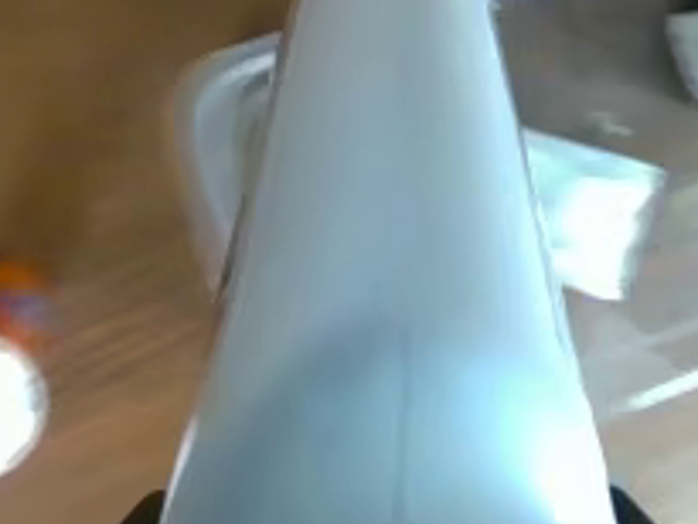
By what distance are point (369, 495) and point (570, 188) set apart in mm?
318

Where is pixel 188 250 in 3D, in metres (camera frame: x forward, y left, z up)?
(0.389, 0.055, 0.005)

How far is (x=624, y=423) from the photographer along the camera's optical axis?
0.436m

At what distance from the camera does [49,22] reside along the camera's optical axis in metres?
0.368

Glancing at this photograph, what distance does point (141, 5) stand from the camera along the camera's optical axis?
373mm

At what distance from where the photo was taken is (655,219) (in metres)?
0.427

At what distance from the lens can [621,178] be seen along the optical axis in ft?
1.270

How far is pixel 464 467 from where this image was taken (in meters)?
0.077

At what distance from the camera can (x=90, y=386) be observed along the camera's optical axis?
1.274 ft

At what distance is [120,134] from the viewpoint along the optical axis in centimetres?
37.8

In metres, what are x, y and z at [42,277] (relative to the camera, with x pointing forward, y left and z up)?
(0.379, 0.103, -0.004)

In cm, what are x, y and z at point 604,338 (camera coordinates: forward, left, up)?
(42.9, -9.9, -2.9)

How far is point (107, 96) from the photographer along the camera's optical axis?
375 millimetres
